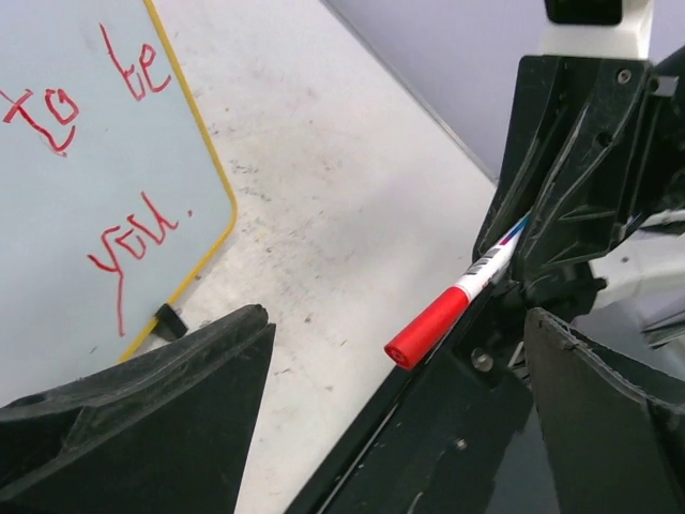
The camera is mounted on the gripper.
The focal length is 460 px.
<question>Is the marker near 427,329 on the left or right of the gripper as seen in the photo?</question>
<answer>Right</answer>
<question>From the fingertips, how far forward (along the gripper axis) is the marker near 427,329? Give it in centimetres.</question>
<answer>~0.6 centimetres</answer>
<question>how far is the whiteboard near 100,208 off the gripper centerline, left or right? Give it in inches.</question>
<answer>7.7 inches left</answer>
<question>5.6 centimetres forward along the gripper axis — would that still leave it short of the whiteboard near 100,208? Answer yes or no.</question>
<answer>Yes</answer>
